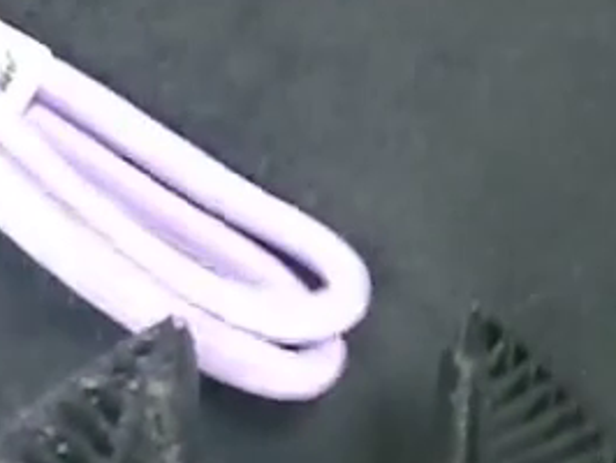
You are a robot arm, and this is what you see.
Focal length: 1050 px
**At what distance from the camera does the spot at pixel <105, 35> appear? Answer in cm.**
13.8 centimetres.

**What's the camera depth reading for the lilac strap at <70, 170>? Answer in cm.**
13.5 centimetres.

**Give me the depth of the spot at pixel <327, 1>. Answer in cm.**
14.3 centimetres.

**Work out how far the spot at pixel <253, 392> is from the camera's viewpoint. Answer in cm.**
14.4 centimetres.

